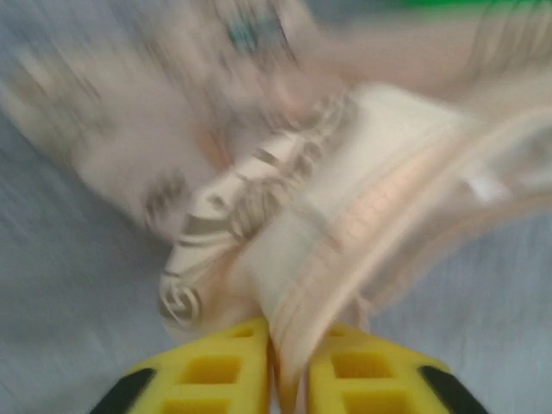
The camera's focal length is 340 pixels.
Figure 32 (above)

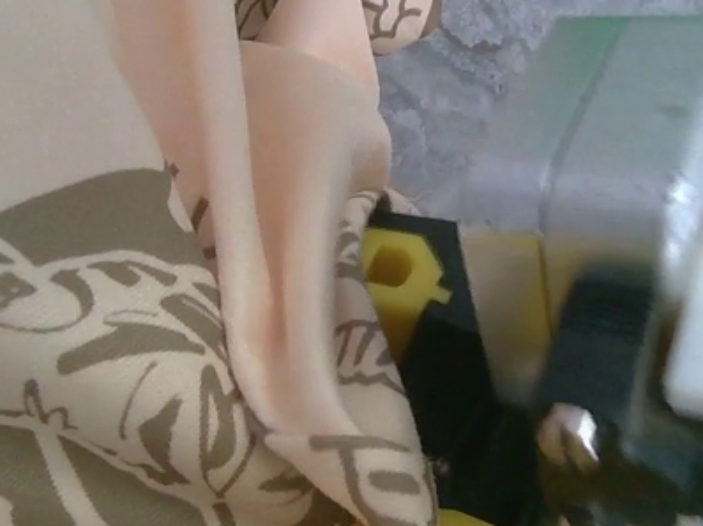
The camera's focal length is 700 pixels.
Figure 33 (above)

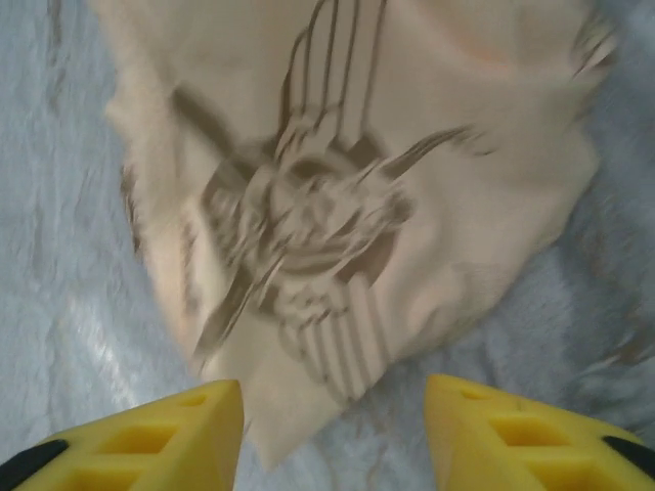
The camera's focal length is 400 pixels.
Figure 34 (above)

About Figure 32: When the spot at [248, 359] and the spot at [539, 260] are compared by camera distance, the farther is the spot at [539, 260].
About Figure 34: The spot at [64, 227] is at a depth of 222 millimetres.
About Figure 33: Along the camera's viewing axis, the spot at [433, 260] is 139 millimetres out.
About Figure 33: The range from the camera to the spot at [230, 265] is 121 millimetres.
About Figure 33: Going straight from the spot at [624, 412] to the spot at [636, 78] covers 36 millimetres.
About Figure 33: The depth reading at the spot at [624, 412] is 63 millimetres.
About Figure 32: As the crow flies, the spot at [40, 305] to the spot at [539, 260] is 489 millimetres.
